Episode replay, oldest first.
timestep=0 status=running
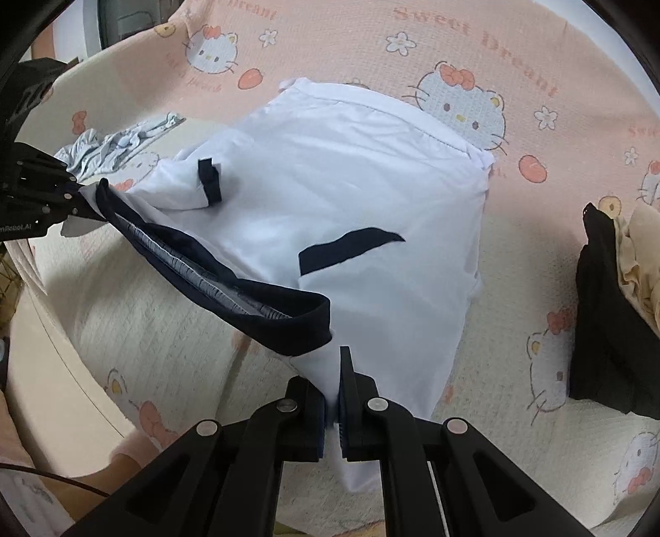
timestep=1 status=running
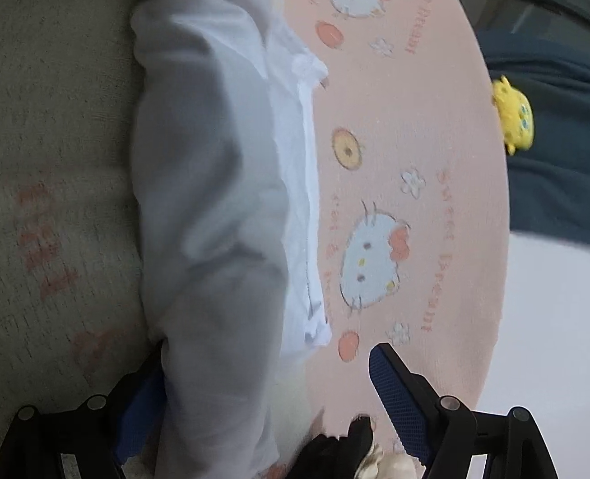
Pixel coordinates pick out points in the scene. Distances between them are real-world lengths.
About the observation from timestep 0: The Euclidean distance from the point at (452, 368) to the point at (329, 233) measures 6 inches.
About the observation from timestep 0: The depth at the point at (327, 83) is 15 inches.
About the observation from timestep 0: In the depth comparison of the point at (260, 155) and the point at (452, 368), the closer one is the point at (452, 368).
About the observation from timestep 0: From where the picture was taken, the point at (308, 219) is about 9 inches away.
